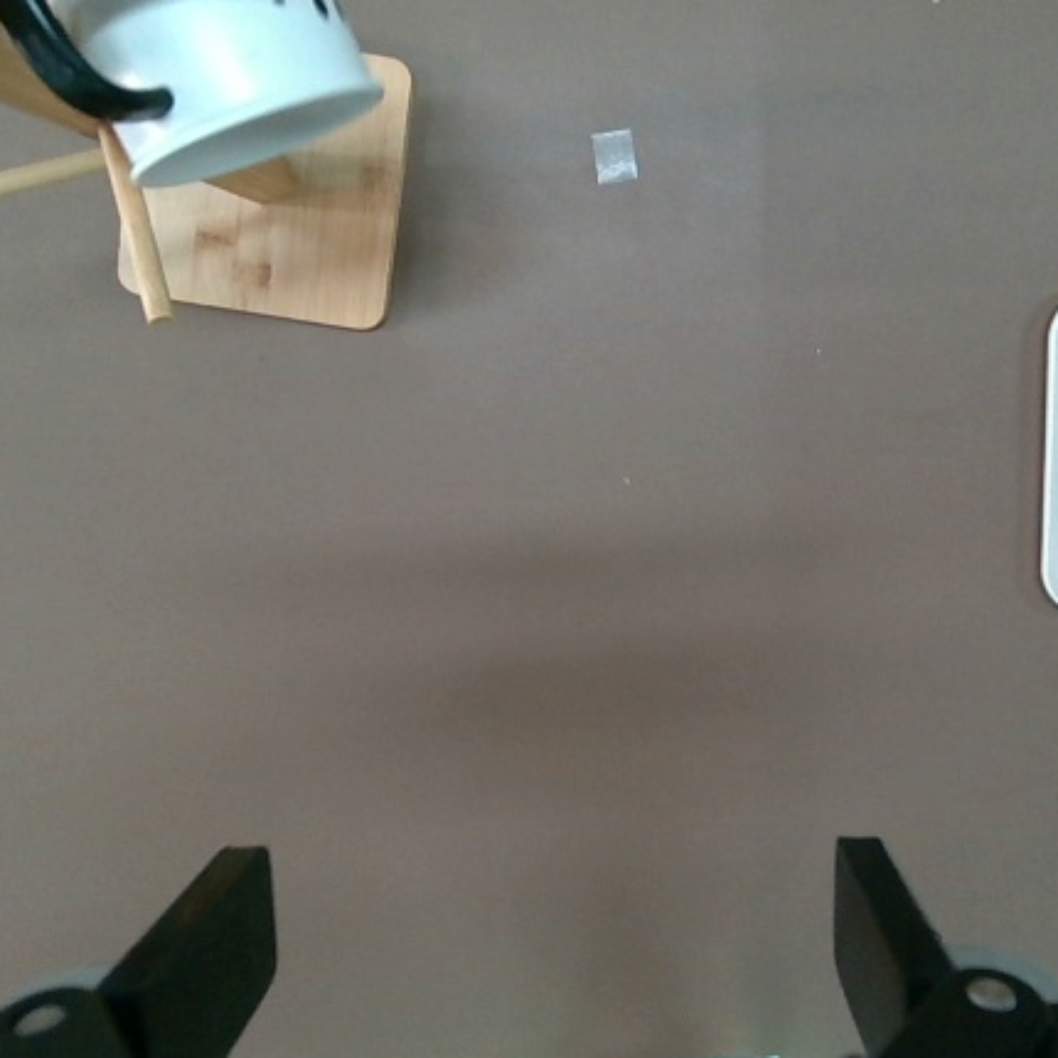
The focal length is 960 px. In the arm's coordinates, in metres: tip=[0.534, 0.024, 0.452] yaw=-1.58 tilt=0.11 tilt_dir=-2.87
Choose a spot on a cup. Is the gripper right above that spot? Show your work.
Cup: pixel (205, 38)
Going straight down, the gripper lands at: (582, 461)
Offset right in the picture ≈ -0.109 m
Offset up in the picture ≈ 0.180 m
Picture right, in the arm's axes = (cos(yaw), sin(yaw)) = (cos(-1.58), sin(-1.58)) = (-0.009, -1.000)
Picture up, in the arm's axes = (-sin(yaw), cos(yaw)) = (1.000, -0.009)
Move = offset right × picture right + offset up × picture up = -0.109 × (-0.009, -1.000) + 0.180 × (1.000, -0.009) = (0.181, 0.107) m
Target = tip + move = (0.534, 0.024) + (0.181, 0.107) = (0.715, 0.131) m
Distance to move = √(0.181² + 0.107²) = 0.210 m
Lined up (within 0.02 m)? 0.210 ≥ 0.02, so no
